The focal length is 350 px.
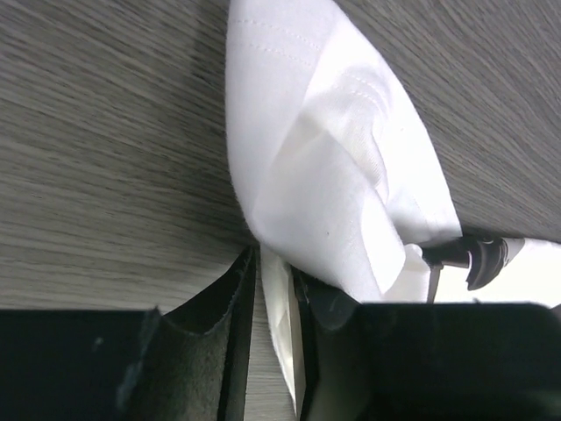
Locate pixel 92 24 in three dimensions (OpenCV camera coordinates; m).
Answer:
(-0.054, -0.054, 0.098)

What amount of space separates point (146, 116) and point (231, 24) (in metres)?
0.040

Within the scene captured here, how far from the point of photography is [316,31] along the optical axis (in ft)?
0.396

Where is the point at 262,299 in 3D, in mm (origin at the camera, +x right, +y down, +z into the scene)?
(-9, 43, 170)

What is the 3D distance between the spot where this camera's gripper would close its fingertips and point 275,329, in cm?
4.4

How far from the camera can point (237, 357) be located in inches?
2.96

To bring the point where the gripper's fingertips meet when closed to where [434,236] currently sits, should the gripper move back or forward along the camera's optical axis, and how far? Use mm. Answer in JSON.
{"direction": "forward", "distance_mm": 42}

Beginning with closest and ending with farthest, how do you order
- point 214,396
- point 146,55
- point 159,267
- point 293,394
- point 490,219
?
1. point 214,396
2. point 146,55
3. point 159,267
4. point 293,394
5. point 490,219

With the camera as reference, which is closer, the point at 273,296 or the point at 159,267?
the point at 159,267

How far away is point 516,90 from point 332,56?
0.131 metres

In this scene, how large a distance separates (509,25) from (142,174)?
189 millimetres

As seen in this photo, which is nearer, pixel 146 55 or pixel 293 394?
pixel 146 55

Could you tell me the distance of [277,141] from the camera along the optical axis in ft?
0.404

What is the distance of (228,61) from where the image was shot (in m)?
0.113

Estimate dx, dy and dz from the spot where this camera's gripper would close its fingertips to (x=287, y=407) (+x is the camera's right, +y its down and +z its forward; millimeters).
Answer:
(7, 99, 57)

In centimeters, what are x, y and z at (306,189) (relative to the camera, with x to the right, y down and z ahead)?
(0.9, -0.8, 12.2)

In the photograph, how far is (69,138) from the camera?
106mm

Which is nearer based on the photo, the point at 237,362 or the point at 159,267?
the point at 237,362

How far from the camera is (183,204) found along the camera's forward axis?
0.130 metres

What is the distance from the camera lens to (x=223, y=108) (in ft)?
0.404

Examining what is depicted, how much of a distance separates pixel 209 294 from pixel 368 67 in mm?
106

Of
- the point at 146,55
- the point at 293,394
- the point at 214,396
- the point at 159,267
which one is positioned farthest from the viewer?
the point at 293,394

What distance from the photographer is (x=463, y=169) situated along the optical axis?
7.70 inches

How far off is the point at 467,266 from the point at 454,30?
12.3cm

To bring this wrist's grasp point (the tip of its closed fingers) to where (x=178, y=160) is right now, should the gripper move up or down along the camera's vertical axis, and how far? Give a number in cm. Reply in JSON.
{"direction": "up", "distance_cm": 3.7}

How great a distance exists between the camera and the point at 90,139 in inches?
4.26

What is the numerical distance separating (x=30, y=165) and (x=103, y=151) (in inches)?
0.83
